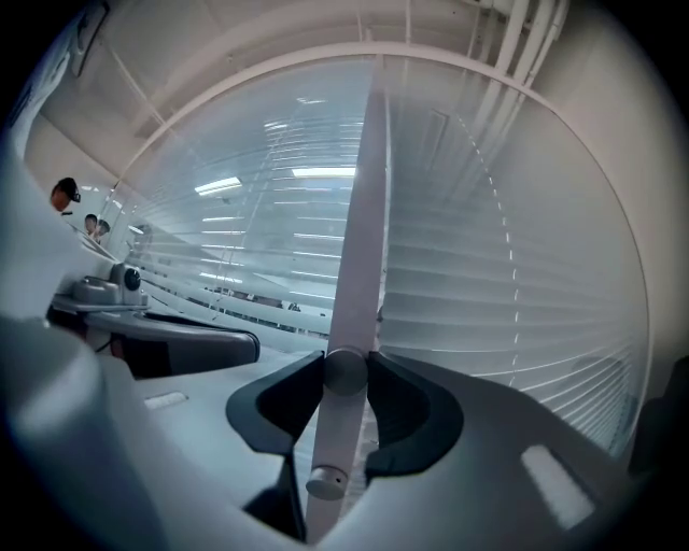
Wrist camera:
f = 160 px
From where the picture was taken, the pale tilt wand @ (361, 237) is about 119 millimeters away.
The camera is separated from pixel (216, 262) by 186 millimeters.
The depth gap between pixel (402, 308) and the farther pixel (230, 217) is 63 millimeters.
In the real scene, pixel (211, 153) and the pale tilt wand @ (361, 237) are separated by 450 millimeters, point to point.
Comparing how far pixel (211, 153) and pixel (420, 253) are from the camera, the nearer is pixel (420, 253).
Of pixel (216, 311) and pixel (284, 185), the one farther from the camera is pixel (284, 185).
